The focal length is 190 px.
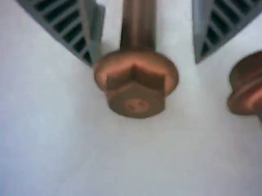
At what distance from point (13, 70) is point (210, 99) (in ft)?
0.413

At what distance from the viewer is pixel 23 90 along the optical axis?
12.5cm

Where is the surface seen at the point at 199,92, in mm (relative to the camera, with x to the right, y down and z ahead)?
(46, -2, 117)

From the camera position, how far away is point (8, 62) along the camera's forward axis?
0.116m

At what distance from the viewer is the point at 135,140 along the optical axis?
13.4 centimetres

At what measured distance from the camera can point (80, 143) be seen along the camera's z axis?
13.9cm

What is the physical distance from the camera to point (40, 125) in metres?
0.135

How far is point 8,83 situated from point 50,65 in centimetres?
3.3

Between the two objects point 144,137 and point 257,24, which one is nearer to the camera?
point 257,24

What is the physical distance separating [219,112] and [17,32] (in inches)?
5.13

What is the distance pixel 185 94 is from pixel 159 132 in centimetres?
3.2

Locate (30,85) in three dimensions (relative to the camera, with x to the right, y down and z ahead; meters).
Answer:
(-0.063, -0.007, 0.123)

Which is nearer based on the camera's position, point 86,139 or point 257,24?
point 257,24

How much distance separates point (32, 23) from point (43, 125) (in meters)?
0.071

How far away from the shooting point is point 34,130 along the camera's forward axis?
13.7 cm

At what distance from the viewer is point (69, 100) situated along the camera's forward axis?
12.6 centimetres

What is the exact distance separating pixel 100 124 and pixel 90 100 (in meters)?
0.019

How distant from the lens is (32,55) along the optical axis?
11.3 centimetres

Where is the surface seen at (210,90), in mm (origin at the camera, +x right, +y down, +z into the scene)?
(52, -3, 116)

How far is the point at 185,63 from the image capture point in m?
0.109
